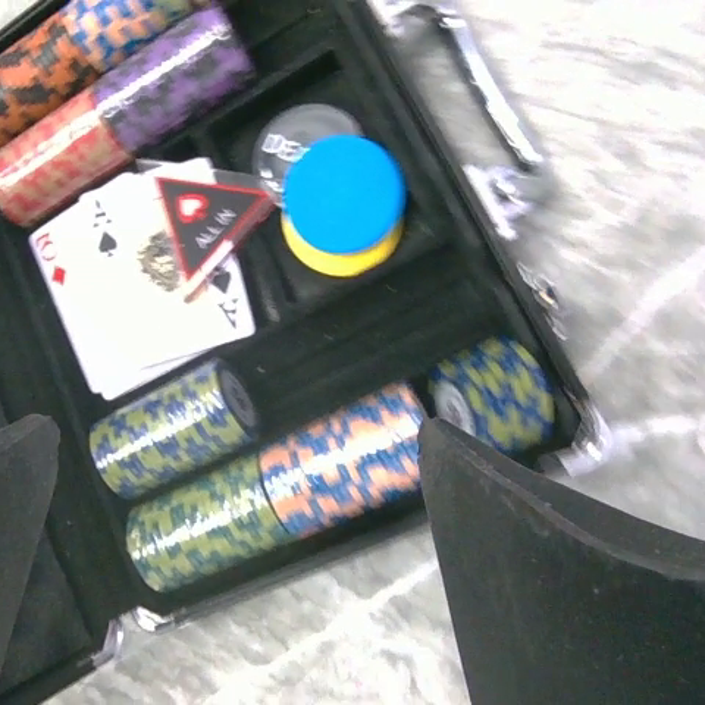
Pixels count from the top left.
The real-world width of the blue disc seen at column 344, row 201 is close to 50 millimetres.
